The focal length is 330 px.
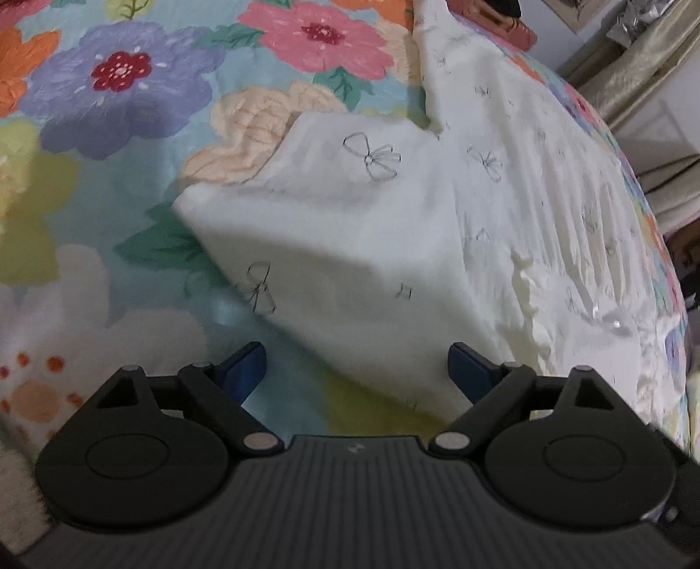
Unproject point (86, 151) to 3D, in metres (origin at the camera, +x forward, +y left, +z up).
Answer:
(0.130, 0.153, 0.069)

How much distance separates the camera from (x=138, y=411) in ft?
0.197

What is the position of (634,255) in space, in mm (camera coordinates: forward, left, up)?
(365, -432, 24)

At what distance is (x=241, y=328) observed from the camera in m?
0.145

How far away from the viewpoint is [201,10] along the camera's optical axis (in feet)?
0.657

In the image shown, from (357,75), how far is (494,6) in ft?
1.877

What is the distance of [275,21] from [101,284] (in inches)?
10.57

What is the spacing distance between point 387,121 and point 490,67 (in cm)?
32.6

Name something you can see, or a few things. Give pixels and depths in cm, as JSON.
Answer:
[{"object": "flowered bedsheet", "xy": [110, 153], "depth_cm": 13.8}]

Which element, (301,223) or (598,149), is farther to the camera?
(598,149)

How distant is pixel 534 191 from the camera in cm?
29.2

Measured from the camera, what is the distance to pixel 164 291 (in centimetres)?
13.6

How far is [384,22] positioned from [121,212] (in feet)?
1.190

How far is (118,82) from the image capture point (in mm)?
148

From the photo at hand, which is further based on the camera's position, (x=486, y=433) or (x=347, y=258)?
(x=347, y=258)

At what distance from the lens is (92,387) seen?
0.349ft

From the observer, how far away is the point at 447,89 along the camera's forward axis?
298mm

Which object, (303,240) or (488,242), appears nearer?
(303,240)
